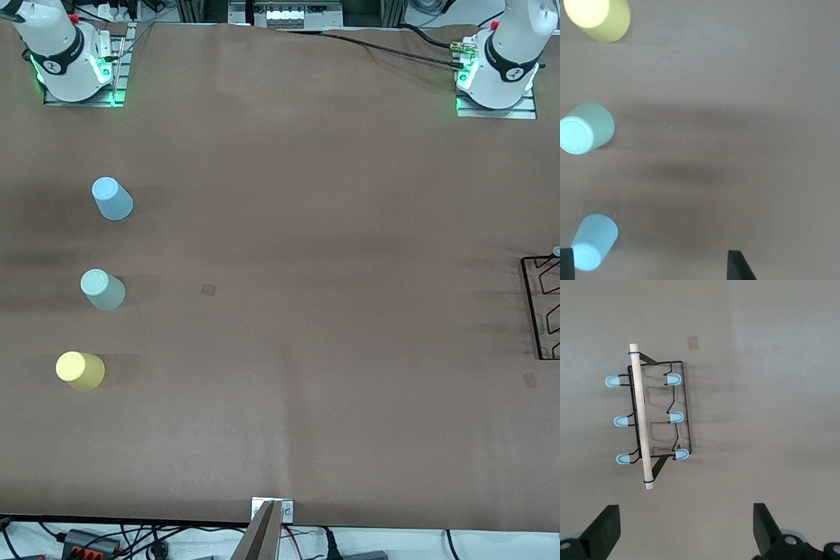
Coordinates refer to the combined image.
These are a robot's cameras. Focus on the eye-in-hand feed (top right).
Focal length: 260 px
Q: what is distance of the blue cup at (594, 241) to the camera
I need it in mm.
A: 441 mm
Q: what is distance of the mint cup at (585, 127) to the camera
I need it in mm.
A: 360 mm
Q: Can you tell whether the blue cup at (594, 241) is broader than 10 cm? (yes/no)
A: no
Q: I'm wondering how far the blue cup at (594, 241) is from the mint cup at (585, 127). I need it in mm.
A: 200 mm
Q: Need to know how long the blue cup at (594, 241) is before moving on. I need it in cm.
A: 10 cm
